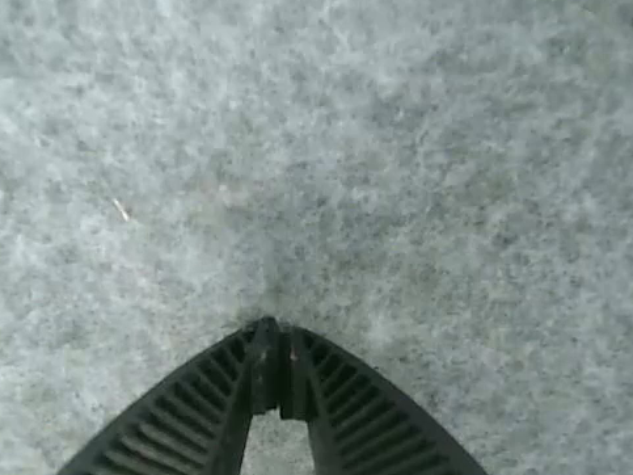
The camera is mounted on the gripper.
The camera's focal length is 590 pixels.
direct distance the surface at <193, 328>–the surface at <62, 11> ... 63 millimetres
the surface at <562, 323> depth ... 117 millimetres
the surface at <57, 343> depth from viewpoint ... 121 millimetres
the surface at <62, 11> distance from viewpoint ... 105 millimetres
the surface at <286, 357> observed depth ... 117 millimetres
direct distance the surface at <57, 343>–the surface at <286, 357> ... 47 millimetres
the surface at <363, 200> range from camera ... 112 millimetres
